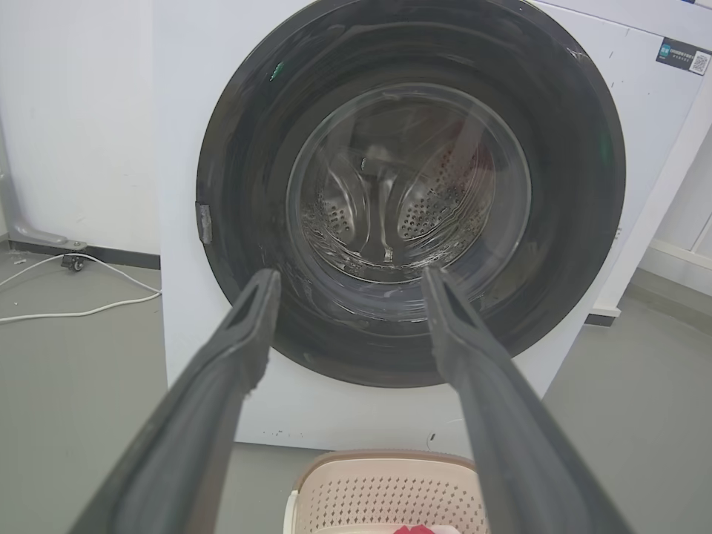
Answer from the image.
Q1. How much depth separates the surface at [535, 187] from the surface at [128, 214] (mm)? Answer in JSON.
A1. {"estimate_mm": 636}

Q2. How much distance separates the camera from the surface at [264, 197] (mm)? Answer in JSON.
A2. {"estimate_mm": 429}

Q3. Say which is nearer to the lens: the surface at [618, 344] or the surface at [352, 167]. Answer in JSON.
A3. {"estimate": "surface at [352, 167]"}

